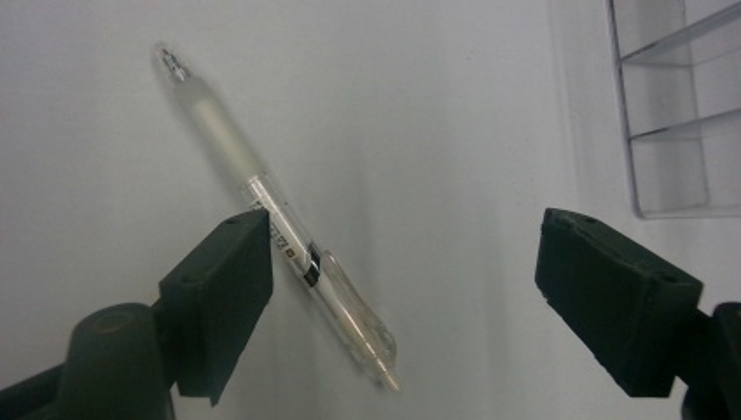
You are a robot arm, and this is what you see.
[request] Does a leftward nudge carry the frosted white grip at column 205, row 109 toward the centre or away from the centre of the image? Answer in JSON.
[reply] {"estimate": "away from the centre"}
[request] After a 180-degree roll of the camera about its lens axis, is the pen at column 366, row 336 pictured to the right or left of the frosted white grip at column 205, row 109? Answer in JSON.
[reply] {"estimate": "left"}
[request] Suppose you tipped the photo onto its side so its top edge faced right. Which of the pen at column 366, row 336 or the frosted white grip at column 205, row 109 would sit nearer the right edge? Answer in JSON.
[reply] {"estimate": "the frosted white grip"}
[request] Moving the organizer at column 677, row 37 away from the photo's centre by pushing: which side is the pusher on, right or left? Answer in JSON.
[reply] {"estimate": "left"}
